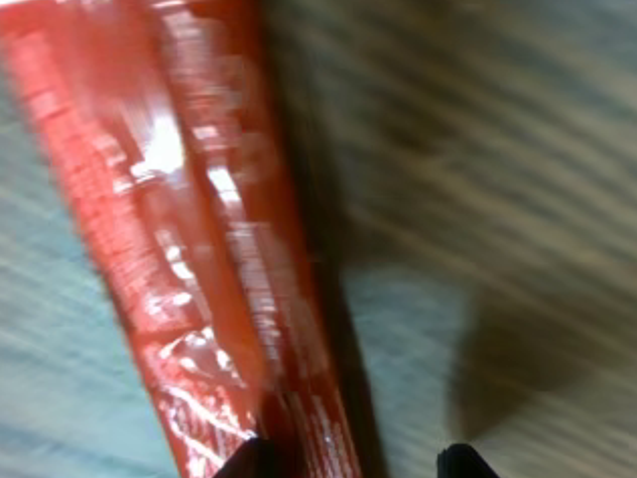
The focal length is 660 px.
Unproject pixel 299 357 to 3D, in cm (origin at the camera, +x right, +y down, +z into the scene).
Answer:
(-0.2, 1.6, 8.8)

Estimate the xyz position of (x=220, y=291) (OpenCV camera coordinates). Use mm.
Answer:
(-12, 7, 84)

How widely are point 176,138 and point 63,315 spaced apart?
0.041 m

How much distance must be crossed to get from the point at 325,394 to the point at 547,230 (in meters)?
0.037

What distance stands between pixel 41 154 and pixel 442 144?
5.2cm

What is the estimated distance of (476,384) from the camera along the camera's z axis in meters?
0.096

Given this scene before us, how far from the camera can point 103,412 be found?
0.357ft

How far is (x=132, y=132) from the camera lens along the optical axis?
0.075 metres

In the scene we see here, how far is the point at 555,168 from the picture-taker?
0.258 feet

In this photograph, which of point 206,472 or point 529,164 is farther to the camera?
point 206,472

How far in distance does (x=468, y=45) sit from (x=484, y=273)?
0.030m

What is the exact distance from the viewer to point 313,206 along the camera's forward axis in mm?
86

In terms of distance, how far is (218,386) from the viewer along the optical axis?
3.58 inches

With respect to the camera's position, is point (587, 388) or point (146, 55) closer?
point (146, 55)

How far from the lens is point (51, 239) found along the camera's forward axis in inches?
3.70

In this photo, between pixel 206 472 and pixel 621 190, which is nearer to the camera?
pixel 621 190

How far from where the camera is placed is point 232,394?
0.091 meters

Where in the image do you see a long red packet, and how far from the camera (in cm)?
(162, 220), 8.0 cm
